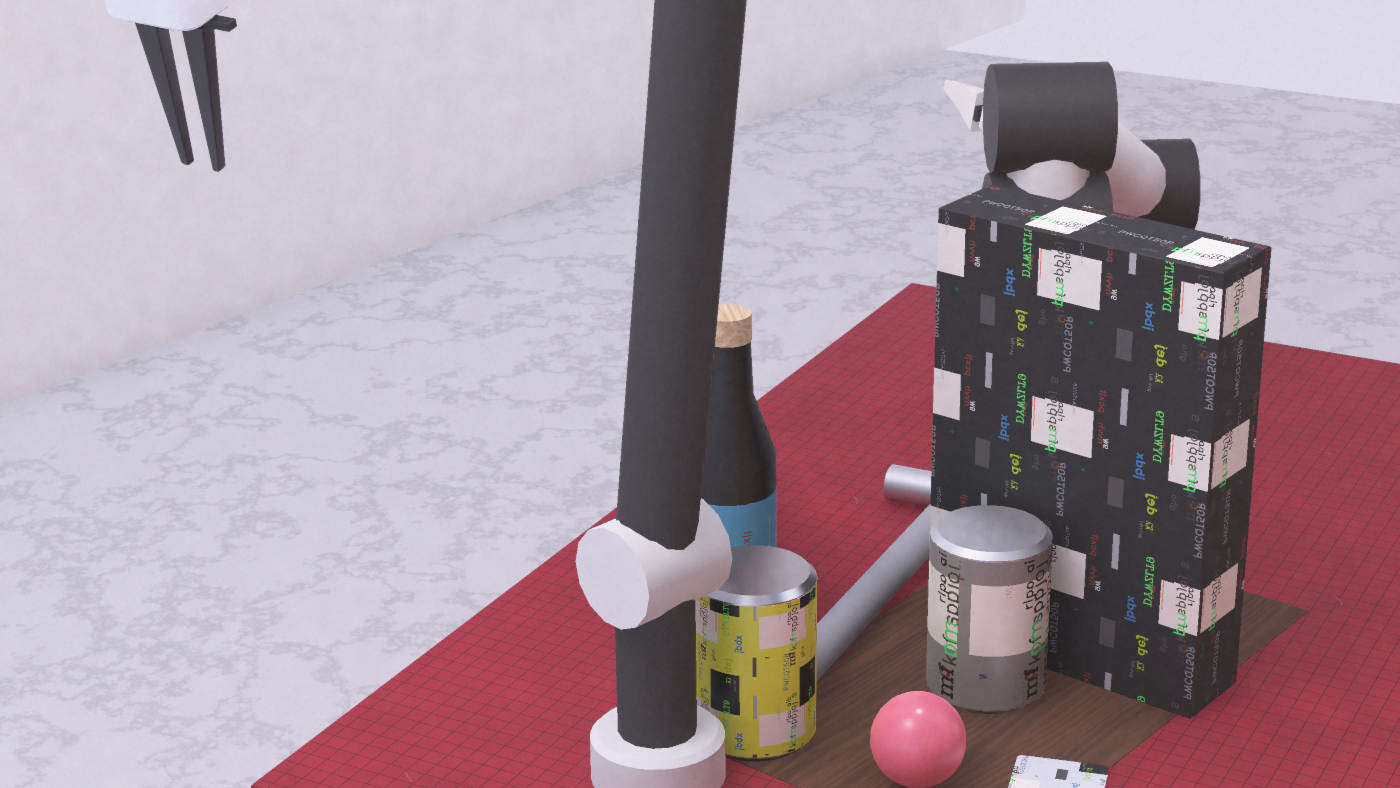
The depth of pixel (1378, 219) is 16.8 feet.
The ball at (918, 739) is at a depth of 4.6 feet.
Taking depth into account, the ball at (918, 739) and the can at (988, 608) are 0.4 feet apart.
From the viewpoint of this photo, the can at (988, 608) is 4.9 feet away.
